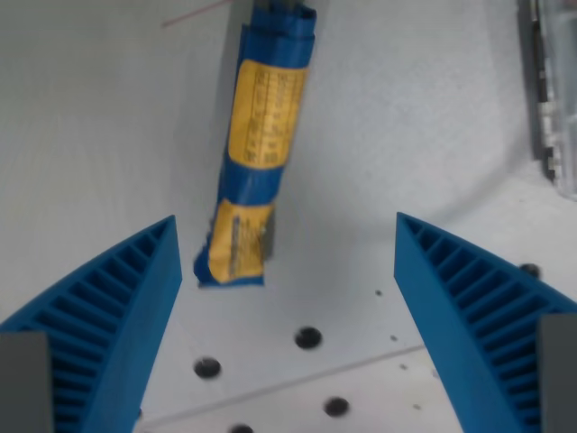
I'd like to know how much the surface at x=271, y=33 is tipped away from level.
Roughly 36 degrees.
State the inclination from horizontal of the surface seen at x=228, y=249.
Roughly 12 degrees.
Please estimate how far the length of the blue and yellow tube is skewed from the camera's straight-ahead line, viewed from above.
Roughly 15 degrees.
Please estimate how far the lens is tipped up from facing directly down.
Roughly 25 degrees.
